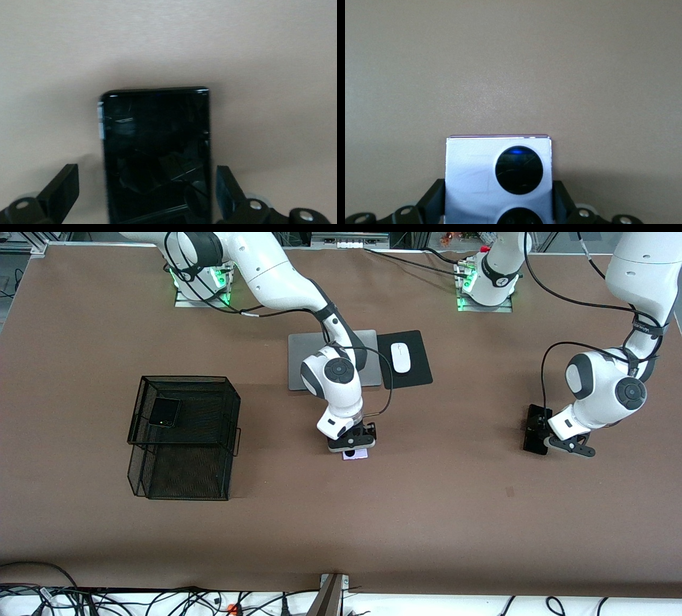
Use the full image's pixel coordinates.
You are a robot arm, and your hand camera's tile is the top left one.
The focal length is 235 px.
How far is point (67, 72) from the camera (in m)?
0.155
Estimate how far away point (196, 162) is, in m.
0.149
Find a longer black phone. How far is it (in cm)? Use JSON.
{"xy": [155, 155], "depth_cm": 14.7}
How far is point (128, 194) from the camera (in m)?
0.148
